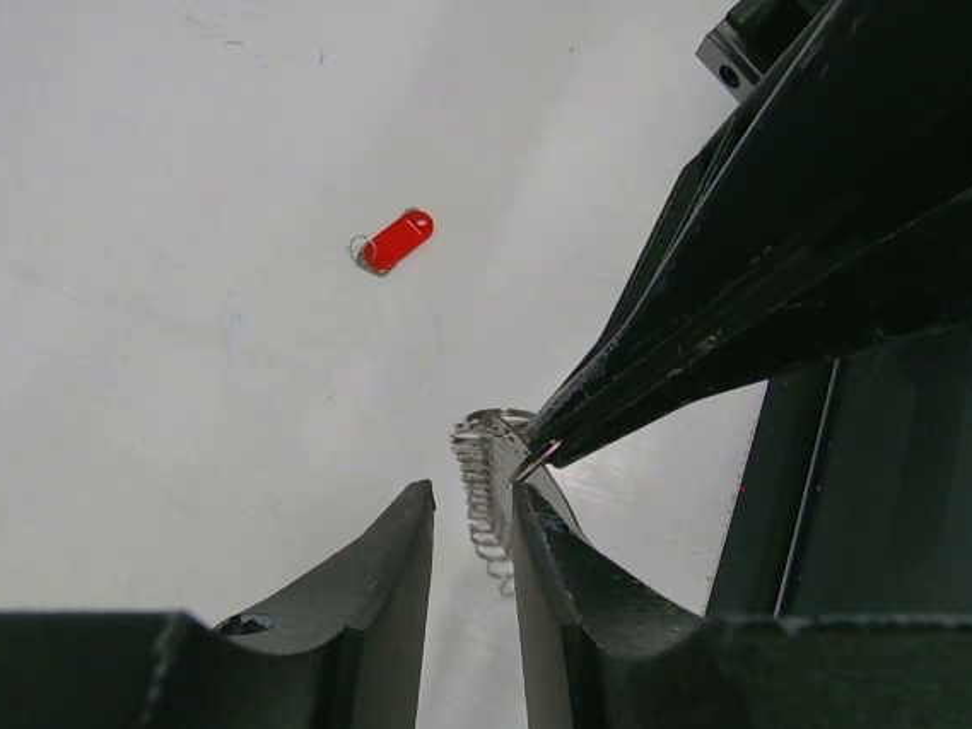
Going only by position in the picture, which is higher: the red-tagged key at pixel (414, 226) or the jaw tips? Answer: the red-tagged key at pixel (414, 226)
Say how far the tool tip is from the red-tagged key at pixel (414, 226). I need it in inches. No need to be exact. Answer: 12
